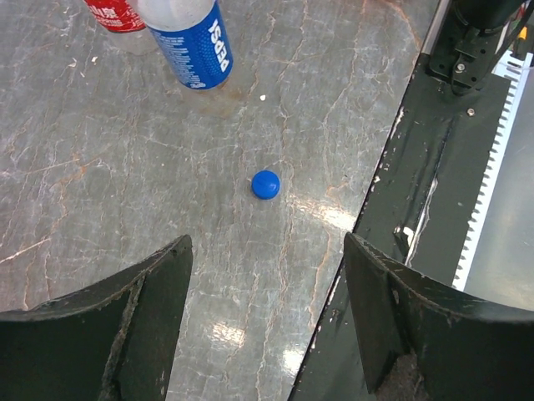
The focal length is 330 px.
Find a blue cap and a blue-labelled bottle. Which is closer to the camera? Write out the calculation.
Blue cap: pixel (265, 183), depth ≈ 34.6 cm
Blue-labelled bottle: pixel (188, 29), depth ≈ 23.2 cm
Depths: 23.2 < 34.6
Answer: blue-labelled bottle
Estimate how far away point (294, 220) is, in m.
0.351
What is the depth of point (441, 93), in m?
0.384
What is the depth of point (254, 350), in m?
0.325
